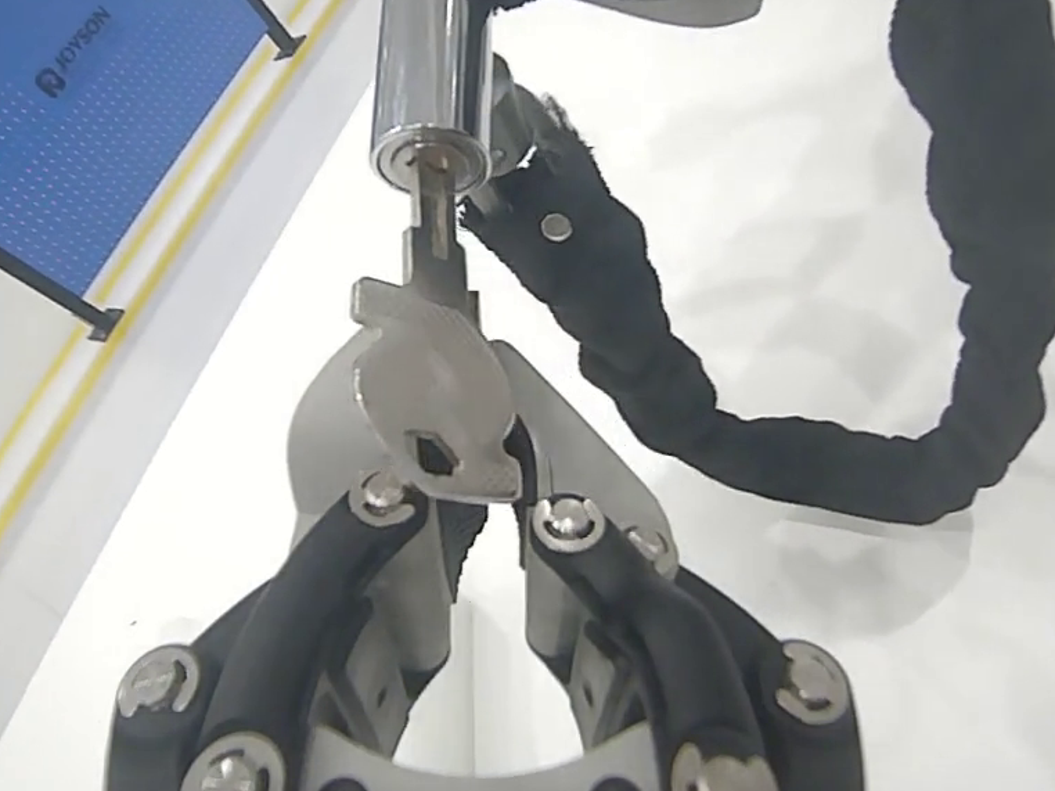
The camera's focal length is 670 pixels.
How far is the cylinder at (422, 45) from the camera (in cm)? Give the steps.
Actual span ~ 1.7 cm
Opposite edges: (380, 45), (486, 45)
Span in pixels = 486 - 380 = 106 px
Depth = focal length * actual span / span in pixels = 670 * 1.7 / 106 = 10.7 cm
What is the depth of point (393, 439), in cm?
9.9
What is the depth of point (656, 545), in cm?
9.0
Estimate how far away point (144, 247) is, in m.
2.558
